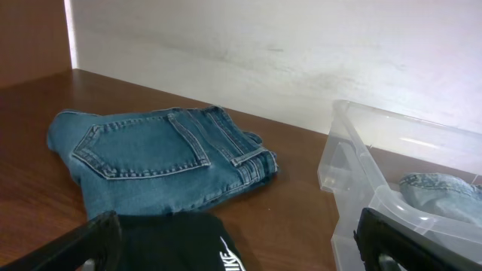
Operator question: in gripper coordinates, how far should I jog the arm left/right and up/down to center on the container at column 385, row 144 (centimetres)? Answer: It's 25.2 centimetres to the right and 12.7 centimetres down in the gripper's frame.
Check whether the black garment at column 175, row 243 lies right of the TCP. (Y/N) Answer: N.
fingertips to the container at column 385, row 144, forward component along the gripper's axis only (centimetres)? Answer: Estimated 30.6 centimetres.
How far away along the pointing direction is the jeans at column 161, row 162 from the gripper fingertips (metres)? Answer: It's 0.194 metres.
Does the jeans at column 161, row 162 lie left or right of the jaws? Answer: Left.
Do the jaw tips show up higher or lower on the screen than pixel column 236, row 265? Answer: The jaw tips are higher in the picture.
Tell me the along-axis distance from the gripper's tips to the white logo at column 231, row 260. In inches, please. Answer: Roughly 3.5 inches ahead of the tips.
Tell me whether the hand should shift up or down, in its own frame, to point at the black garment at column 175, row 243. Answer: You'd move down.
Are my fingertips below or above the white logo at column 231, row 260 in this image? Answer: The fingertips appear above the white logo at column 231, row 260 in the image.
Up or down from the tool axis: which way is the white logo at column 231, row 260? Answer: It's down in the gripper's frame.
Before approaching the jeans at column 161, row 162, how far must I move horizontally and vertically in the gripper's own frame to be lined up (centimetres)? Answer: In the end effector's frame, pointing the fingers straight at the jeans at column 161, row 162 calls for a shift of 10.2 centimetres to the left and 9.5 centimetres down.
